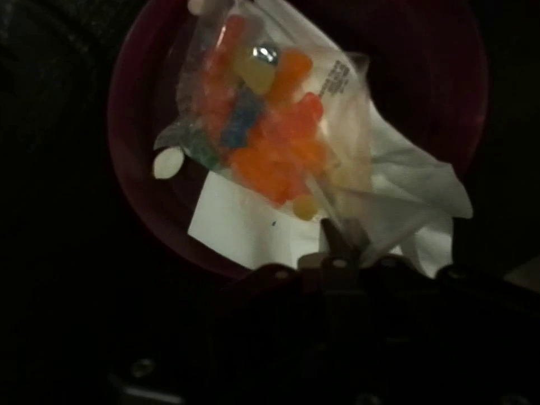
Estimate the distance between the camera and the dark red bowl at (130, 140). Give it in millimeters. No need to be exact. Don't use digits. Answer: Two hundred two millimetres.
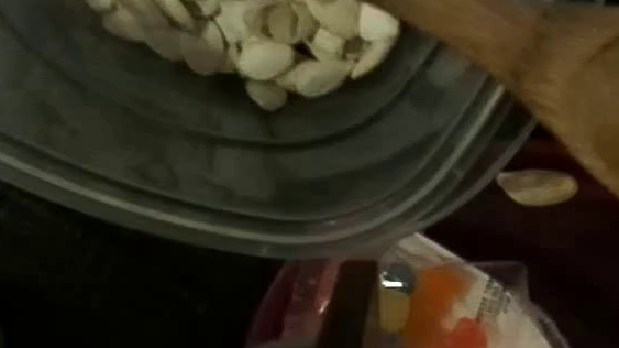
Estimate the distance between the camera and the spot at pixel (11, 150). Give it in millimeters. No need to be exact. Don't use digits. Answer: One hundred eighty-three millimetres.
